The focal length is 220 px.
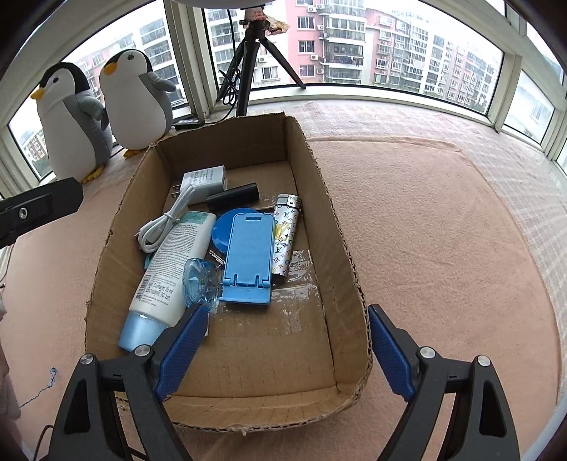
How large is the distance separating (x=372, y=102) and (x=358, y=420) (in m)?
0.595

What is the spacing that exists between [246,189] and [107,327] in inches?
7.31

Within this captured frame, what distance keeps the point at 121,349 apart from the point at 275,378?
0.128 meters

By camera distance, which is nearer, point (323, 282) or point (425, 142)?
point (323, 282)

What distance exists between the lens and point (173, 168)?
0.864ft

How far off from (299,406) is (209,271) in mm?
124

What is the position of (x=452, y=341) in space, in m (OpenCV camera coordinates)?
(0.157, 0.099, 0.140)

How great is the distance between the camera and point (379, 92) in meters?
0.456

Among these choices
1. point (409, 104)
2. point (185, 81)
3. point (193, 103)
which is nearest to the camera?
point (185, 81)

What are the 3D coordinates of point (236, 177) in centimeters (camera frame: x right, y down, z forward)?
(-6.0, -6.8, 27.1)

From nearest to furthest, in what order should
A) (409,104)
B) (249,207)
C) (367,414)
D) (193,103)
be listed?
(367,414) < (249,207) < (193,103) < (409,104)

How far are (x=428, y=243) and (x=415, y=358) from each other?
182 millimetres

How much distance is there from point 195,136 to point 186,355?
239 mm

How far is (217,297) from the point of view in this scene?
173 mm

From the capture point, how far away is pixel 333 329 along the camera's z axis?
5.66 inches

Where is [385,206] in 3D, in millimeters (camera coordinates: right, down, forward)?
(118, -29, 237)

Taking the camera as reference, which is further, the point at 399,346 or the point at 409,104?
the point at 409,104

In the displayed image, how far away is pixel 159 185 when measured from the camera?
23.9cm

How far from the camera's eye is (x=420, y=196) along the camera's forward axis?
0.246 metres

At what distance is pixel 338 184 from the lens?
26.2cm

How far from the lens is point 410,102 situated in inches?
17.86

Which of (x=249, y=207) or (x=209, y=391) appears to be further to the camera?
(x=249, y=207)

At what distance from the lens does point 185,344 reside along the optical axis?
8.2 cm
